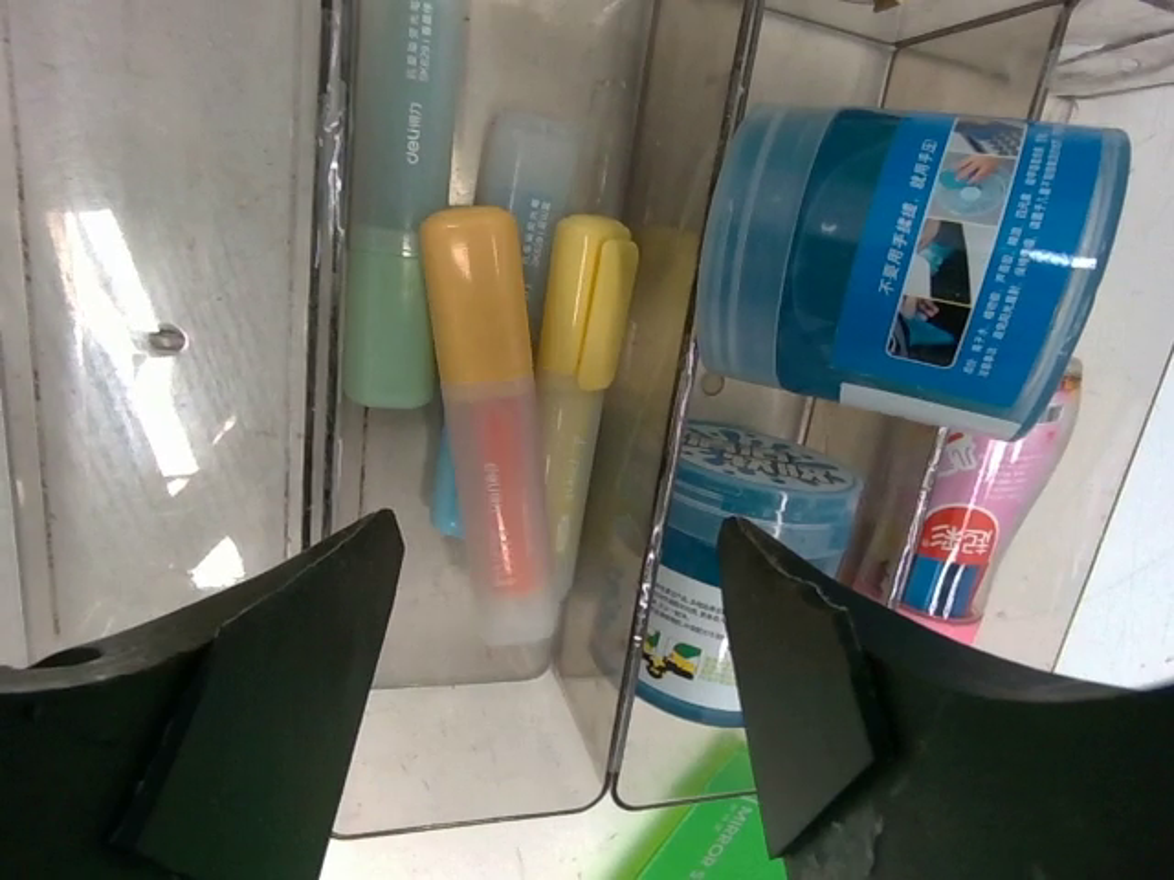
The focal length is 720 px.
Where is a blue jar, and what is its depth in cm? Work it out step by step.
Pixel: (903, 264)
Edge pixels: (711, 211), (1093, 291)
Apparent size = sqrt((1093 - 711)**2 + (291 - 211)**2) = 390 px
True size ~ 7.0 cm
Distance from the camera = focal length * true size / apparent size = 720 * 7.0 / 390 = 12.9 cm
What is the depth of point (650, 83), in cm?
19.6
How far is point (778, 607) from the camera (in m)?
0.105
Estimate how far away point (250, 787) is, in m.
0.088
